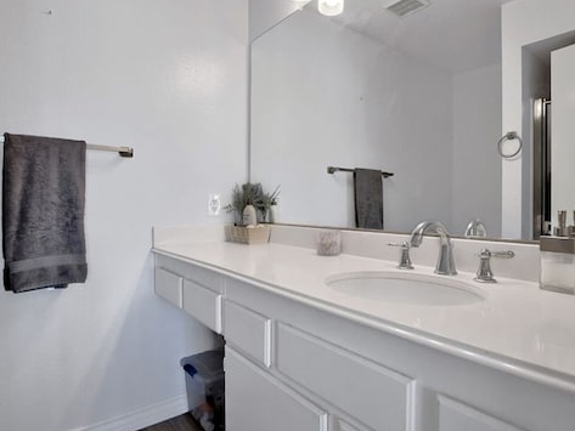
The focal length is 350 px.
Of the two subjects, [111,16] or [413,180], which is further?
[111,16]

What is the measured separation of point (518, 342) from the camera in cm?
48

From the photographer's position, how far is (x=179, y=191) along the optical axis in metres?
1.78

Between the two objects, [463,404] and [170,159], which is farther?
[170,159]

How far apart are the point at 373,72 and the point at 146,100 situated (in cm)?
105

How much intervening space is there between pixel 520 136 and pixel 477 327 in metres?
0.63

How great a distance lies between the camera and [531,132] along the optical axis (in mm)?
879

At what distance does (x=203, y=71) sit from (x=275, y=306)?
143 cm

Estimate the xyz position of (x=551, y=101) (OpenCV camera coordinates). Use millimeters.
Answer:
(669, -289, 827)

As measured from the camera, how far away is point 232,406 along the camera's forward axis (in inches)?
44.4

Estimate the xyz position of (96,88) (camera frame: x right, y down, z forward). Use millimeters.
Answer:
(-821, -555, 1557)

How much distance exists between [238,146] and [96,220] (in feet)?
2.60

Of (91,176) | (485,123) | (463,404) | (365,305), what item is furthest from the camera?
(91,176)

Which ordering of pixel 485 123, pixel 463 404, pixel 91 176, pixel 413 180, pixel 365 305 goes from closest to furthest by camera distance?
pixel 463 404, pixel 365 305, pixel 485 123, pixel 413 180, pixel 91 176

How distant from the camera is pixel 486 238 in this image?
0.98 m

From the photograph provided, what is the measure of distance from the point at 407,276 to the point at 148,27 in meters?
1.62

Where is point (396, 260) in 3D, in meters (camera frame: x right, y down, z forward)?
(0.39, 0.16, 1.20)

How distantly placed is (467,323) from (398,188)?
770mm

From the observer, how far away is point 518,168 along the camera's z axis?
912mm

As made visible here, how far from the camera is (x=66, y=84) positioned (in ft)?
4.90

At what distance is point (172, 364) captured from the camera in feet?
5.83

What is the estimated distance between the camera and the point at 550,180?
84 centimetres
